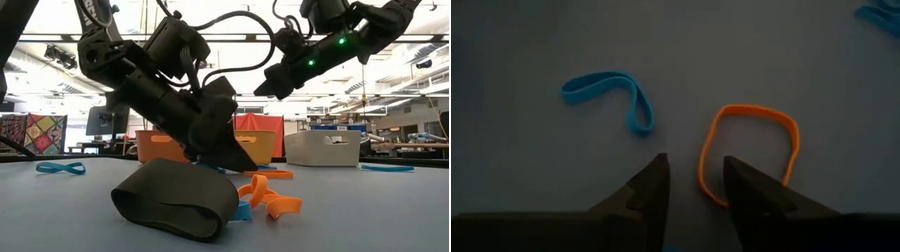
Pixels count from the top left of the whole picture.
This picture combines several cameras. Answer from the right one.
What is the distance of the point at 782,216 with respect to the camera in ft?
0.191

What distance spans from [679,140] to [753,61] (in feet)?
0.294

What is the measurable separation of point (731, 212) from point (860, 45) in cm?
19.9

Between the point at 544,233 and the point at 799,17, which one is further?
the point at 799,17

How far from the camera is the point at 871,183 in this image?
0.388 feet

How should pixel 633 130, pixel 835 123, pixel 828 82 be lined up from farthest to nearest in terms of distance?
pixel 828 82
pixel 835 123
pixel 633 130

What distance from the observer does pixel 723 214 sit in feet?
0.337

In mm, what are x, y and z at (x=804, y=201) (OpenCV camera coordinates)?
(36, 21, 65)

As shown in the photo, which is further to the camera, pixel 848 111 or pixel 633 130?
pixel 848 111

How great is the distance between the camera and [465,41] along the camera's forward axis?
0.148 metres

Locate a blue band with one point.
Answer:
(605, 84)

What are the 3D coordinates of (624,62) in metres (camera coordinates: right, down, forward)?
(-0.036, -0.044, 0.151)

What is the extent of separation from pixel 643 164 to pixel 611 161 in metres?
0.016

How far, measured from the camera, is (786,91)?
152 millimetres

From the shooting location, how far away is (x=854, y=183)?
0.384ft

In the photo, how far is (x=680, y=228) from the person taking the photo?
98 mm

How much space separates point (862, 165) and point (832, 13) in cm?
17.1

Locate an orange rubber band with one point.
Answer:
(749,151)

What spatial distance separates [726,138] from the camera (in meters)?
0.126
